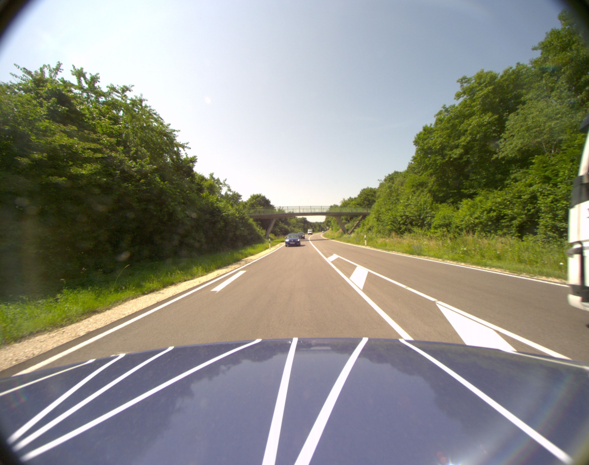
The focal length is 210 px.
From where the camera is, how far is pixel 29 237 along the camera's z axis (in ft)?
20.5

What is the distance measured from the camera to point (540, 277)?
6.56 metres

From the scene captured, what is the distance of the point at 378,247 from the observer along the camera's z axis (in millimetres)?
18404

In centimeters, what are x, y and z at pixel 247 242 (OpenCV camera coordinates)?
(-648, 104, 2776)

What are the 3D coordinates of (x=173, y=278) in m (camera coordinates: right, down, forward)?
(-4.64, 1.68, 7.89)

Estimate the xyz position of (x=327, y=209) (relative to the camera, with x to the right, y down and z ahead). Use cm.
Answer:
(669, -524, 4321)

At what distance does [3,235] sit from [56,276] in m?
1.76

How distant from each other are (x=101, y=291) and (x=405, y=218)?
23.3 metres

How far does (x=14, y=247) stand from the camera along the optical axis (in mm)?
5847

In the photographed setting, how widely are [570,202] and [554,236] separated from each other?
1.59 meters

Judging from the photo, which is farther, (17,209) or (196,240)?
(196,240)

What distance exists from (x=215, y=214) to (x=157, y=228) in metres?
7.39

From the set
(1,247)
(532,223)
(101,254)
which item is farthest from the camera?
(532,223)

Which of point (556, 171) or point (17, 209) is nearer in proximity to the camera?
point (17, 209)

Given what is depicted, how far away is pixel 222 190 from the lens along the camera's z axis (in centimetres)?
4130

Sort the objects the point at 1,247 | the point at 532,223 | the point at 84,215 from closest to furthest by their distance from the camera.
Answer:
the point at 1,247 → the point at 84,215 → the point at 532,223

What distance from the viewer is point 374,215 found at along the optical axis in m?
31.4

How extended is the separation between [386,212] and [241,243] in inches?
696

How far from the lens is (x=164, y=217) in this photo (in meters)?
11.9

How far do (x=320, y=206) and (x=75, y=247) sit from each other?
38.1 metres

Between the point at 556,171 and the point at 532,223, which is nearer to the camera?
the point at 556,171

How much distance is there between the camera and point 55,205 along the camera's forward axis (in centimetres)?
700

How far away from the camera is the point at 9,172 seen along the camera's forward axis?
19.9ft
